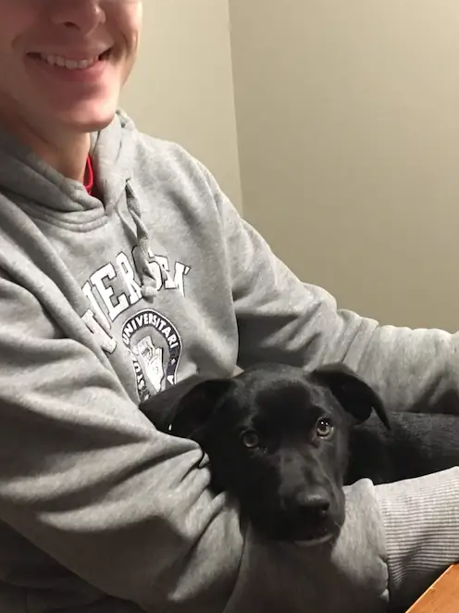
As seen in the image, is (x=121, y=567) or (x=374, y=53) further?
(x=374, y=53)

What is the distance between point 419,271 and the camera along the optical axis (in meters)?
1.87

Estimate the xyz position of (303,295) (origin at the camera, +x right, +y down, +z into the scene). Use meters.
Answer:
(0.11, -0.02, 1.21)

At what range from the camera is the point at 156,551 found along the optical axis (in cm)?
73

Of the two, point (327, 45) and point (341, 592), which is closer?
point (341, 592)

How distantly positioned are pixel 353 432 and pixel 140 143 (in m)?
0.51

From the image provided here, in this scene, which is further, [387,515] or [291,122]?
[291,122]

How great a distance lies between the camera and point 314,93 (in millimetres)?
1852

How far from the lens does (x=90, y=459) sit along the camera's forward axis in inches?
28.7

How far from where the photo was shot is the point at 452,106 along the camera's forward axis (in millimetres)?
1689

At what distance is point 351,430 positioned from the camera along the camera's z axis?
1128mm

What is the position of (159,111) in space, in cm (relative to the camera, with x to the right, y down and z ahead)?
(-15, -43, 175)

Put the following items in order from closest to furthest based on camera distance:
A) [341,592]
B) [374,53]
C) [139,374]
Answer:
[341,592]
[139,374]
[374,53]

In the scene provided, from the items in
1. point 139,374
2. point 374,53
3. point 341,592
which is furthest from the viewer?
point 374,53

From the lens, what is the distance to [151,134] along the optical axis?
1.74 metres

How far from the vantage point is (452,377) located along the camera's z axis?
1.08 meters

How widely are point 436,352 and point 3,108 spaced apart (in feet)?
2.11

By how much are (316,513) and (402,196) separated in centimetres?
117

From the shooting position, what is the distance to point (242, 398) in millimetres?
1013

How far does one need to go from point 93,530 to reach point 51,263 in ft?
0.94

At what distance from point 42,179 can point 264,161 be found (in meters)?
1.19

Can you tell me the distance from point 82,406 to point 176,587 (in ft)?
0.61

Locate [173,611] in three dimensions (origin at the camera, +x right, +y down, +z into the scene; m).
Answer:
(-0.05, 0.29, 0.75)
